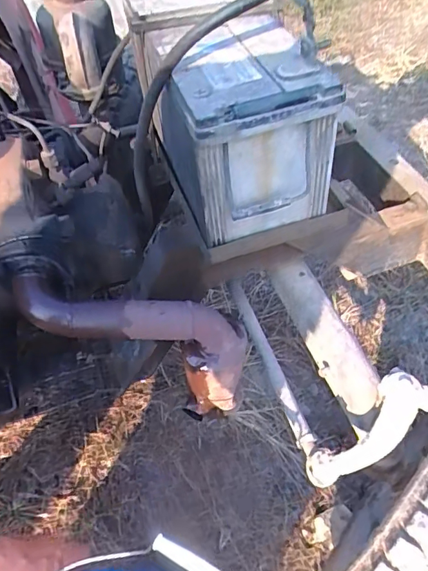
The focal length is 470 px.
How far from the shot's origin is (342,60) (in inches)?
87.03

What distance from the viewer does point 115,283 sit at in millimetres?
753

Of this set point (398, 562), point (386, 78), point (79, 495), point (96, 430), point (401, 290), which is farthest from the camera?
point (386, 78)

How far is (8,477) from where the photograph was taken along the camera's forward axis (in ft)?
3.100

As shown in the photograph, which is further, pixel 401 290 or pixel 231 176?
pixel 401 290

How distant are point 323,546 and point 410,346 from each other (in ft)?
1.618

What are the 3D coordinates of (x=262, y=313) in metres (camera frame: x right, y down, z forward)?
(0.121, 0.070, 1.173)

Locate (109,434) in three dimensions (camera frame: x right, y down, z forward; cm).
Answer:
(-22.3, 31.7, 100.1)

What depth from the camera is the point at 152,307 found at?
1.957ft

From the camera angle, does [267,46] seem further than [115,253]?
No

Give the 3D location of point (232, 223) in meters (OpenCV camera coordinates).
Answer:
(0.024, -0.081, 0.619)

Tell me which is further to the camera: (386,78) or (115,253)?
(386,78)

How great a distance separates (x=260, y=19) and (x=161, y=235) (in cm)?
33.8

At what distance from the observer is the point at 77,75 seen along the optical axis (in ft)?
2.584

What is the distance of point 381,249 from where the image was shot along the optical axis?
82.3 centimetres

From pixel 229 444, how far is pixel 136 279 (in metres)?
0.430

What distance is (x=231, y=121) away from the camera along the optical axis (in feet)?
1.620

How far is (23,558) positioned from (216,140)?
460 mm

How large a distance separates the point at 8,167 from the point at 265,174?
328 mm

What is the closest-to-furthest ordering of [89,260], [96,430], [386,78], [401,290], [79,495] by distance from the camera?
[89,260] < [79,495] < [96,430] < [401,290] < [386,78]

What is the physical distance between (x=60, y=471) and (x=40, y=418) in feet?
0.438

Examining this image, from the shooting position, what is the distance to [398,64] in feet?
6.856

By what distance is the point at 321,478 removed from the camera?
610mm
